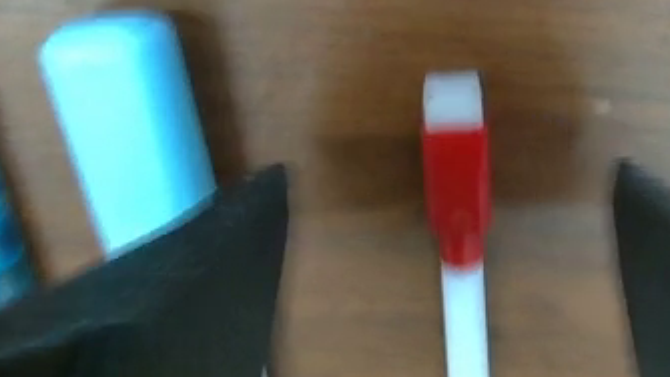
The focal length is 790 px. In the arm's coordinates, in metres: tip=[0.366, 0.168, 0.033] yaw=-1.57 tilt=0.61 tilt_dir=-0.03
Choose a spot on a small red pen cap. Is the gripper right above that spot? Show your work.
Small red pen cap: at (454, 133)
Going straight down, the gripper lands at: (447, 170)
Error right in the image ≈ 0.001 m
Error up in the image ≈ 0.008 m
Image right, in the arm's axes = (cos(yaw), sin(yaw)) = (cos(-1.57), sin(-1.57)) = (0.001, -1.000)
Image up, in the arm's axes = (-sin(yaw), cos(yaw)) = (1.000, 0.001)
Move = error right × image right + error up × image up = 0.001 × (0.001, -1.000) + 0.008 × (1.000, 0.001) = (0.008, -0.001) m
New position = tip + move = (0.366, 0.168) + (0.008, -0.001) = (0.374, 0.167) m
Distance to move = √(0.008² + (-0.001)²) = 0.008 m
Lined up (within 0.02 m)? 0.008 < 0.02, so yes
